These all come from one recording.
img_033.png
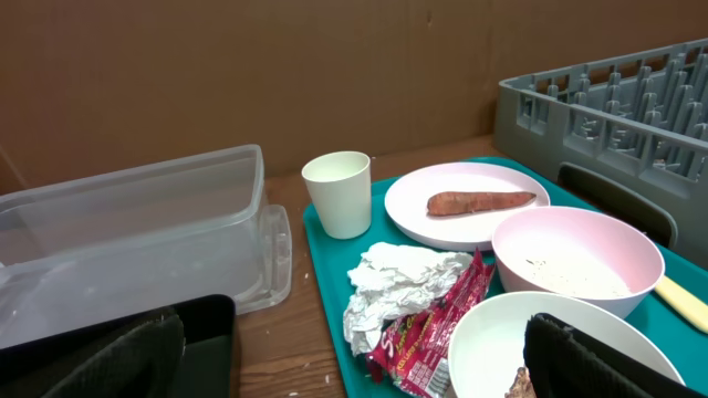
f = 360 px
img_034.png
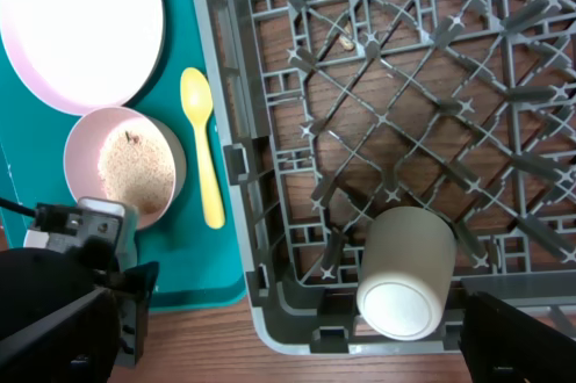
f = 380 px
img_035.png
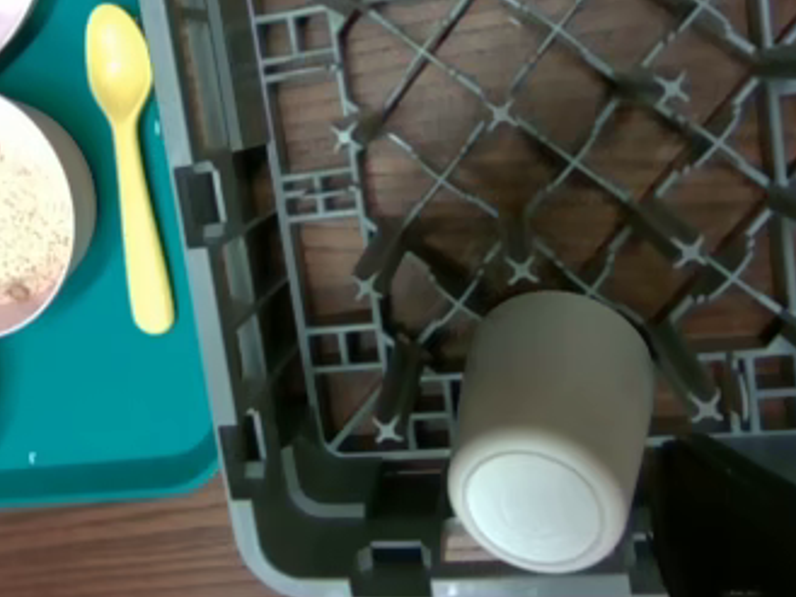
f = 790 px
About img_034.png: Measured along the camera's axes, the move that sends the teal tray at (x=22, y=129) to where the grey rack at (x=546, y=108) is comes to 509 millimeters to the right, 2 millimeters up and 128 millimeters back.
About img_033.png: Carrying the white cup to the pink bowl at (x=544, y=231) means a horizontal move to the right in the frame.
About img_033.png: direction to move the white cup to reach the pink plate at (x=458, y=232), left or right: right
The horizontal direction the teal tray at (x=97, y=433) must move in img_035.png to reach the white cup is right.
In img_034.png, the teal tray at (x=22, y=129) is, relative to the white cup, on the left.
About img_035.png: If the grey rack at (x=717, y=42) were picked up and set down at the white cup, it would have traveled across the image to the left.
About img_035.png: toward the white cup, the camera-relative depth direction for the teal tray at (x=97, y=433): closer
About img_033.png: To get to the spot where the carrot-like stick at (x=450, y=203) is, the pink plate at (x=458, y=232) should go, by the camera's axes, 4 millimeters to the left, 31 millimeters up and 16 millimeters forward.
